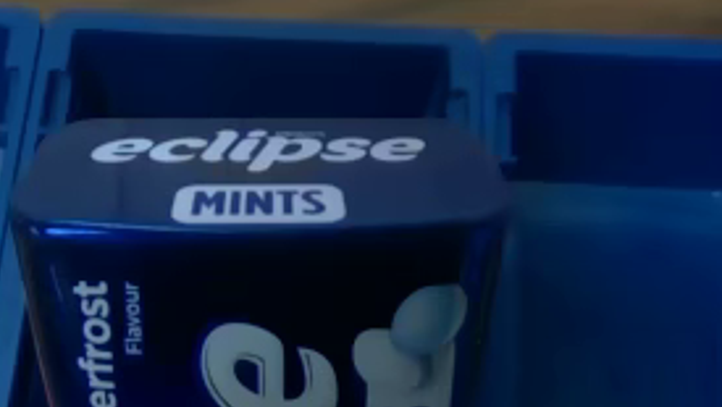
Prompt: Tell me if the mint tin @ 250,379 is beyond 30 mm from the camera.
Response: yep

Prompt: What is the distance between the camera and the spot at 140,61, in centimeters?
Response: Around 20.5 cm.

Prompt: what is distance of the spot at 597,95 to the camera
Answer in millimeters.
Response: About 214 mm from the camera.

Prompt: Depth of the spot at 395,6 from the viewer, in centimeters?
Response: 29.0 cm from the camera.

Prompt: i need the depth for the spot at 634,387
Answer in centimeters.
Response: 25.0 cm from the camera.

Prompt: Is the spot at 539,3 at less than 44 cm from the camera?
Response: yep

